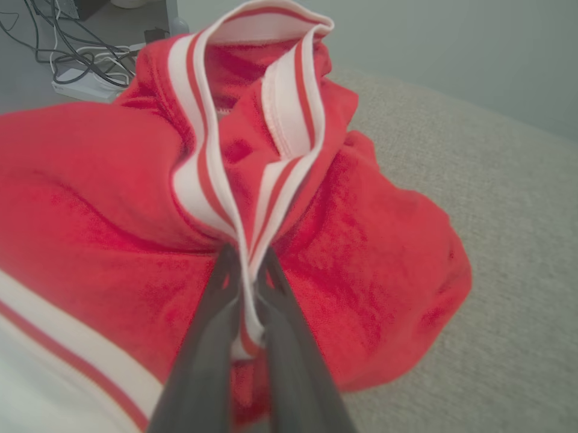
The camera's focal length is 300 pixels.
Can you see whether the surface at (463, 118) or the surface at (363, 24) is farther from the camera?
The surface at (363, 24).
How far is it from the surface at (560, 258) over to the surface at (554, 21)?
Approx. 423 millimetres.
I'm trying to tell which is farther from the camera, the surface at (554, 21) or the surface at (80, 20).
The surface at (80, 20).
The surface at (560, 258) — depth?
Approx. 162 millimetres.
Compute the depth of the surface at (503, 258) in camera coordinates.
Approx. 156 millimetres.
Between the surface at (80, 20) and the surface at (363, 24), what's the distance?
Approx. 1218 millimetres.
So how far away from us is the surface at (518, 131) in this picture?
Approx. 249 millimetres.
